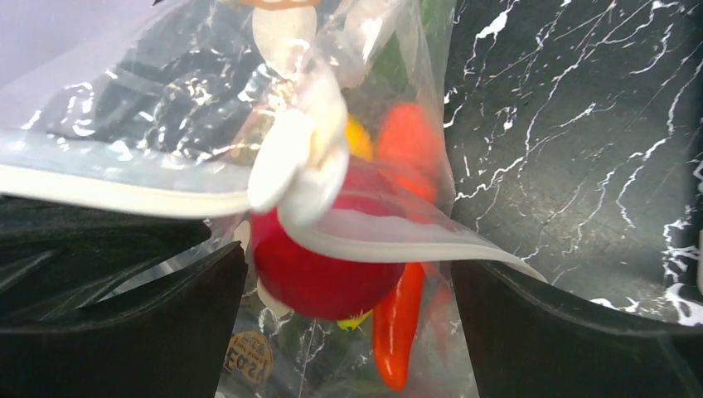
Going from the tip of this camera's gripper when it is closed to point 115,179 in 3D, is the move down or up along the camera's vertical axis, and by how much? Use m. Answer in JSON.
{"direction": "up", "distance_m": 0.025}

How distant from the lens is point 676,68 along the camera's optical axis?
0.246 metres

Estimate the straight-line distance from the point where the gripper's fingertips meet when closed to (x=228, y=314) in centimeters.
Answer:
5.2

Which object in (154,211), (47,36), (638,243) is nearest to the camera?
(154,211)

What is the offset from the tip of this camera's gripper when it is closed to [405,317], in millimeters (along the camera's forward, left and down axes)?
(55, -32, 46)

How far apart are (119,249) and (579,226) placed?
0.921 ft

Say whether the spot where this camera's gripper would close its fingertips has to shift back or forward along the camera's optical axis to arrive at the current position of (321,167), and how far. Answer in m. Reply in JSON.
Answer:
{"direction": "back", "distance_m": 0.058}

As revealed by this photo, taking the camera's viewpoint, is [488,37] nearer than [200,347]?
No

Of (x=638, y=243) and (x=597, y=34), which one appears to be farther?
(x=597, y=34)

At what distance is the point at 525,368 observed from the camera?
86 millimetres

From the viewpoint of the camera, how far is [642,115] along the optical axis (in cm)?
25.1

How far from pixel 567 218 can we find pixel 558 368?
22.5 cm

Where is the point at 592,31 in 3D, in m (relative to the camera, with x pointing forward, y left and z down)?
(0.267, -0.181, -0.129)

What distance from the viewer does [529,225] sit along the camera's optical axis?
272mm

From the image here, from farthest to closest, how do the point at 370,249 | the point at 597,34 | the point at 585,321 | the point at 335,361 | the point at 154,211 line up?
the point at 335,361 → the point at 597,34 → the point at 370,249 → the point at 154,211 → the point at 585,321

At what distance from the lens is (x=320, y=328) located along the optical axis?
32.6 cm

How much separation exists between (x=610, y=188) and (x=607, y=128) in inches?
1.74

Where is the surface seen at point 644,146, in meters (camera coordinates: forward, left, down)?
(0.249, -0.205, -0.040)

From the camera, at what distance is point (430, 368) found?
0.289 metres

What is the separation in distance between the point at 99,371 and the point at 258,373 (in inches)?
12.56

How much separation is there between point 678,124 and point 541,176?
0.090 m

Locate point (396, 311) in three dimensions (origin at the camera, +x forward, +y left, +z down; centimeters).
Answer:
(20.4, -2.5, 6.2)

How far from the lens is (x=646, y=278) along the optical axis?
0.795 feet

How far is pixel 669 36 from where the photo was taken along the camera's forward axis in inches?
9.82

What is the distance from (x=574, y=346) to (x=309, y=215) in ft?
0.211

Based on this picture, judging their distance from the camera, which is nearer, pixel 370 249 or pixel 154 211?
pixel 154 211

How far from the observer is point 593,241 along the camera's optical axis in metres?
0.255
